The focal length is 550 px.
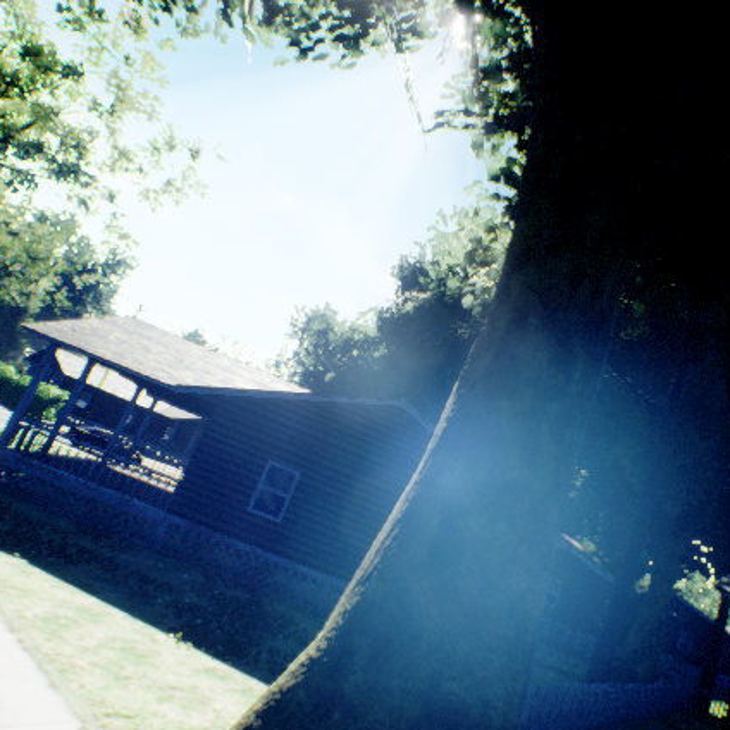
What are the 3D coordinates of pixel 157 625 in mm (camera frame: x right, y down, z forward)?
(-3702, 4734, 9854)

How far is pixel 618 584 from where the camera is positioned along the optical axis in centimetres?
1676

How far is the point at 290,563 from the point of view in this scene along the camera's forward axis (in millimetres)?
15823

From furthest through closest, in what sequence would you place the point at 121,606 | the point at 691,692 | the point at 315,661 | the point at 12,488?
the point at 691,692 → the point at 12,488 → the point at 121,606 → the point at 315,661

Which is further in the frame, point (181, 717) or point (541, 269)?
point (541, 269)

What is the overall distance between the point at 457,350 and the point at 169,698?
2539 cm

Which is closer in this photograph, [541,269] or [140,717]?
[140,717]

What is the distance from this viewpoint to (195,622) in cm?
1069

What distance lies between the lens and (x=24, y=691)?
20.0 feet

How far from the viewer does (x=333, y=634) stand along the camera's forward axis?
20.8ft

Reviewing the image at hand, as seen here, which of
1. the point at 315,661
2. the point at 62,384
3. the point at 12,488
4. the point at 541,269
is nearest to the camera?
the point at 315,661

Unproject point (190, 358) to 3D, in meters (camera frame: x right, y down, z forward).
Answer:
(-6.00, -0.10, 19.80)

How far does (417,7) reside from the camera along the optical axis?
17378 millimetres

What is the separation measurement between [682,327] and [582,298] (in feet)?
46.5

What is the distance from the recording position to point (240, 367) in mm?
21432

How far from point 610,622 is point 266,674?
40.3 feet

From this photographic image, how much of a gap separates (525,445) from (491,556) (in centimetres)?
155

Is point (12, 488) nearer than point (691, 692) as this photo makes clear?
Yes

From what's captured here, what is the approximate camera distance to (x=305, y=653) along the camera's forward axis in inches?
247

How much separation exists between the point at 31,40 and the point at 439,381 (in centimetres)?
2362

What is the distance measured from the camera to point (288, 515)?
1623 cm

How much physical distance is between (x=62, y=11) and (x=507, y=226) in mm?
18704

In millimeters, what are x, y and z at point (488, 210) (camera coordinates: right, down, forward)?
(4097, -4950, 18260)
